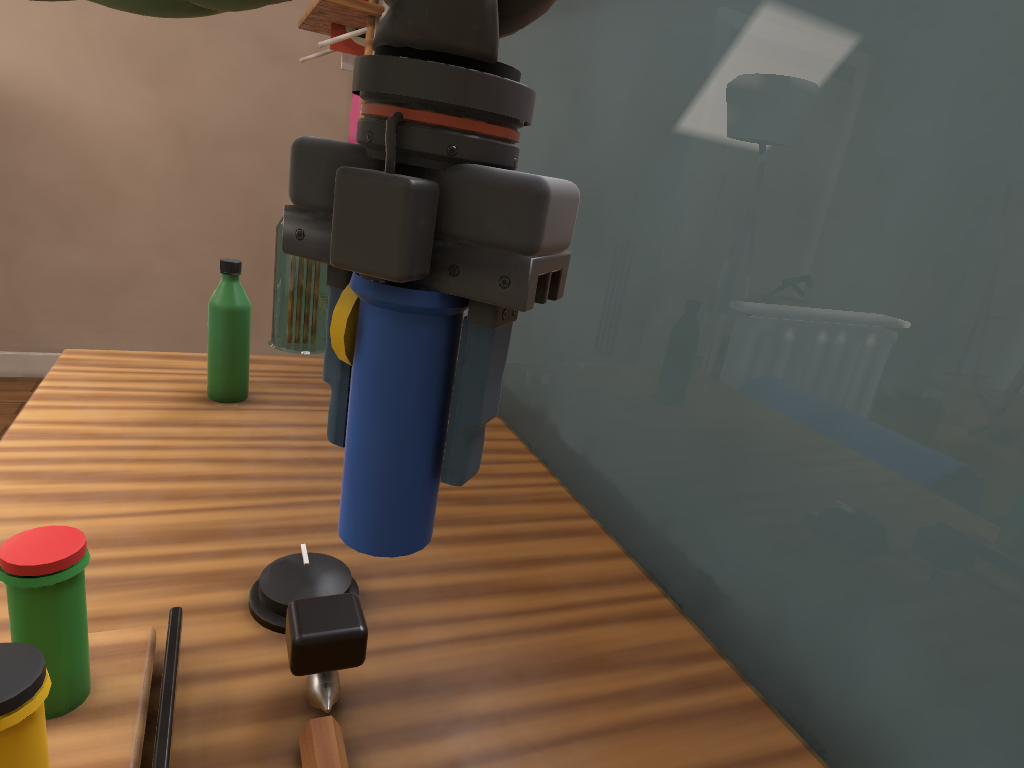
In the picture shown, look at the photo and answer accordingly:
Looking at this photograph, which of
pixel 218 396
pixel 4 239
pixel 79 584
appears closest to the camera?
pixel 79 584

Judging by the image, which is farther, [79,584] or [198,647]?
[198,647]

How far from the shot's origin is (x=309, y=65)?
10.570 feet

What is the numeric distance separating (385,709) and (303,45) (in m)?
3.398

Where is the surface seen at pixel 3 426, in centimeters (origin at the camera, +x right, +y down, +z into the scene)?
(-206.8, 17.3, 262.8)

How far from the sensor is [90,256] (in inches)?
123.90

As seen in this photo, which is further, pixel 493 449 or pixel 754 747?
pixel 493 449

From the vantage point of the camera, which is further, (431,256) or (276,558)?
(276,558)

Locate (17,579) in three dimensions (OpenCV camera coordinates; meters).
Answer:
(-0.317, 0.126, 0.415)

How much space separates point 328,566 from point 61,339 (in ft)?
10.850

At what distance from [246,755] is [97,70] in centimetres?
339.1

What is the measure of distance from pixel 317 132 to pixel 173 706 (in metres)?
3.344

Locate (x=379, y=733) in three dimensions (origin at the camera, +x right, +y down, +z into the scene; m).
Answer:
(-0.108, 0.285, 0.528)

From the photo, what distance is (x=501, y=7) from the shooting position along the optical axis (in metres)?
0.224

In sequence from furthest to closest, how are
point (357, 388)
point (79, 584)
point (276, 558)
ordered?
point (276, 558) > point (79, 584) > point (357, 388)

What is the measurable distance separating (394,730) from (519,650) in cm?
15.5

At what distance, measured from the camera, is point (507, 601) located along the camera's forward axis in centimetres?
71.5

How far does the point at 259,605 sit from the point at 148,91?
3198mm

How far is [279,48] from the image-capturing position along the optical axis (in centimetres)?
314.8

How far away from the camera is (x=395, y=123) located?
223 millimetres

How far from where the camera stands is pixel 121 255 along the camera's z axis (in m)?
3.196

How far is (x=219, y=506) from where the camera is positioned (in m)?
0.803

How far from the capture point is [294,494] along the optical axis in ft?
2.813
